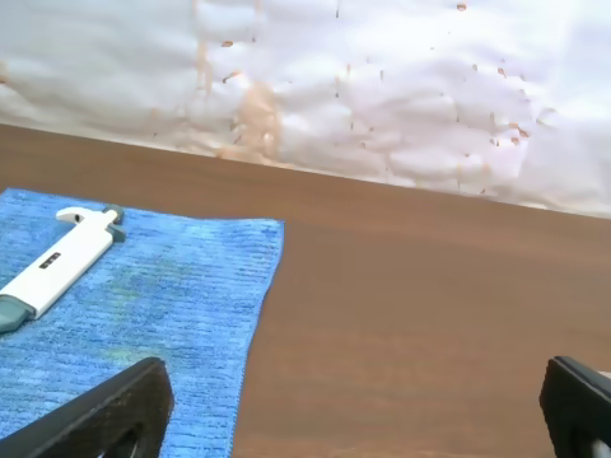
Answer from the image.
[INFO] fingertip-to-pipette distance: 33.2 centimeters
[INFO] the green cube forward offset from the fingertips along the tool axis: No green cube in this image
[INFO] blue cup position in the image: Not found
